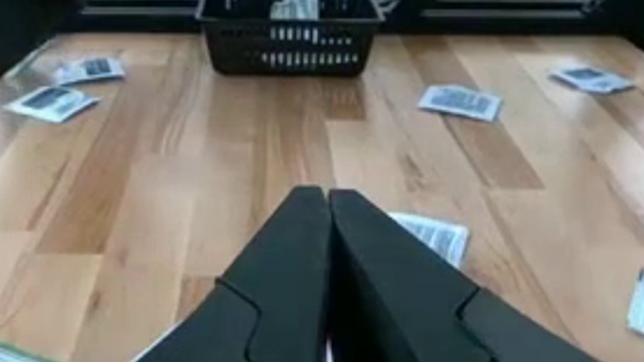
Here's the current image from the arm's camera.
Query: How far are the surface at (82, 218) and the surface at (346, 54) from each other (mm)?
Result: 288 millimeters.
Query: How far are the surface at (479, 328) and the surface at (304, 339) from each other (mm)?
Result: 16 millimeters.
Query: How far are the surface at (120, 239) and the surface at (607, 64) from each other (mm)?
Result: 488 millimeters.
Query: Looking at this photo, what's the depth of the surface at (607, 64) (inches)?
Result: 27.6 inches.
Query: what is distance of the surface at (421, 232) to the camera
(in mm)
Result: 440 millimeters.
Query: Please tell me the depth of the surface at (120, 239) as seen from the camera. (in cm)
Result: 41.9 centimeters.
